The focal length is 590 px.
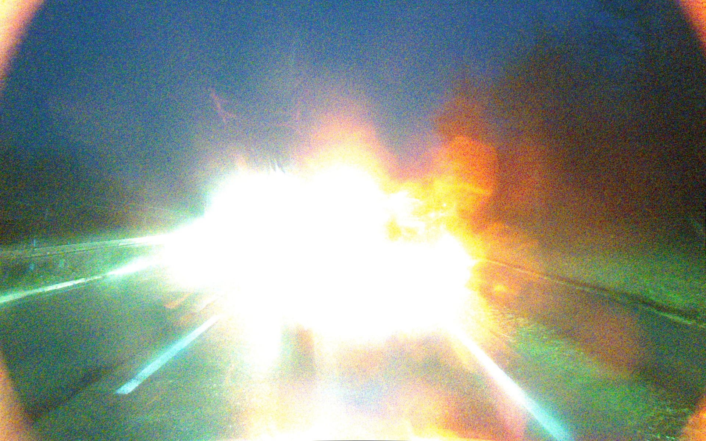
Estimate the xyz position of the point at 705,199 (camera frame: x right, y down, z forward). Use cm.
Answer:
(817, -39, 1398)

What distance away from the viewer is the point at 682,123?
49.9 feet

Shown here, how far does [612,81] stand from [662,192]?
595 cm

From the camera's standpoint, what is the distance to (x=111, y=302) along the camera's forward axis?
10377mm

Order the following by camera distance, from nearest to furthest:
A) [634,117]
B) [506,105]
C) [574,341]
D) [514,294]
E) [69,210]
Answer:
[574,341] → [514,294] → [634,117] → [506,105] → [69,210]

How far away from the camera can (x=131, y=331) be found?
765 centimetres

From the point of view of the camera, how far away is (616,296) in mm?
11677

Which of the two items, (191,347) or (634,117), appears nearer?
(191,347)

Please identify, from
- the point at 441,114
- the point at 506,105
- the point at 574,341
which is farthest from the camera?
the point at 441,114

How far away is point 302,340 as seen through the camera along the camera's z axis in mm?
6326

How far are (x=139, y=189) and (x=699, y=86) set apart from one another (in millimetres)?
26494

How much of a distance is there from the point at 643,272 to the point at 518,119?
1285cm

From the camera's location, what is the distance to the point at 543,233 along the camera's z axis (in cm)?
2501

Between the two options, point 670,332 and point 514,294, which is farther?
point 514,294

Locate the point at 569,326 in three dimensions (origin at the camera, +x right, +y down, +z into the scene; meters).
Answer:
(2.77, 1.38, 7.81)

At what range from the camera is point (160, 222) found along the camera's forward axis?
4932 cm

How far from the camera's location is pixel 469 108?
39.8 m

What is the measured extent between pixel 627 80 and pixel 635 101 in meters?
0.94

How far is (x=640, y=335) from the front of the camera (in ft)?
24.7

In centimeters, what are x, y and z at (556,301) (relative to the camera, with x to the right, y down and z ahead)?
(351, 144, 1053)

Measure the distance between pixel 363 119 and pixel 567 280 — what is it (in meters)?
10.1

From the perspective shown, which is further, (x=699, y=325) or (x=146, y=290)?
(x=146, y=290)

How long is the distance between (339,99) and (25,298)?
25.0 ft
